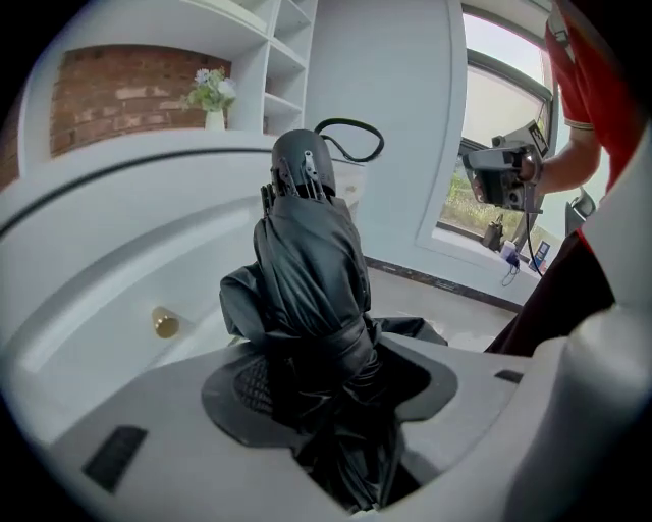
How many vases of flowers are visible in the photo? There is one vase of flowers.
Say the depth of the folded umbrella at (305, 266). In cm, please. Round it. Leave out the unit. 8
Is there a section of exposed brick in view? Yes, there is.
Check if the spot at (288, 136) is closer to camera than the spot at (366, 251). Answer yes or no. Yes
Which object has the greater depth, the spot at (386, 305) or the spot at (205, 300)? spot at (386, 305)
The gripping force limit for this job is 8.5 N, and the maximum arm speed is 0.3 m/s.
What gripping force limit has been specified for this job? The specified gripping force limit is 8.5 N.
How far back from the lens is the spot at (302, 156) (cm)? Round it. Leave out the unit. 9
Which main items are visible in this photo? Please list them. Umbrella, flowers in a vase, shelves, window, person holding a device
